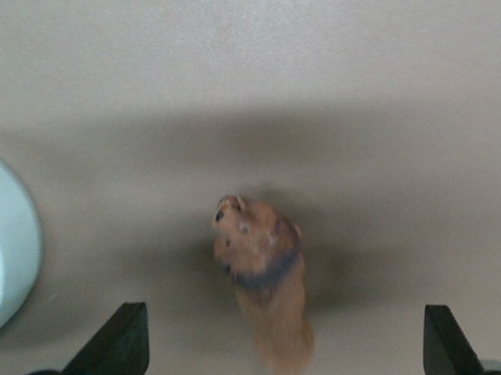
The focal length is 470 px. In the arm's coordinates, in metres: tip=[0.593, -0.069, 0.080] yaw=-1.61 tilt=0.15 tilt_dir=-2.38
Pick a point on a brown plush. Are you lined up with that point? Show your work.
Brown plush: pixel (258, 251)
Spot straight below the gripper: (284, 273)
Error right in the picture ~ -0.010 m
Error up in the picture ~ 0.012 m
Picture right, in the arm's axes = (cos(yaw), sin(yaw)) = (cos(-1.61), sin(-1.61)) = (-0.039, -0.999)
Picture up, in the arm's axes = (-sin(yaw), cos(yaw)) = (0.999, -0.039)
Move = error right * picture right + error up * picture up = -0.010 * (-0.039, -0.999) + 0.012 * (0.999, -0.039) = (0.012, 0.010) m
New position = tip + move = (0.593, -0.069) + (0.012, 0.010) = (0.605, -0.059) m
Length of the move = sqrt(0.012**2 + 0.010**2) = 0.016 m
Lined up (within 0.02 m)? 0.016 < 0.02, so yes
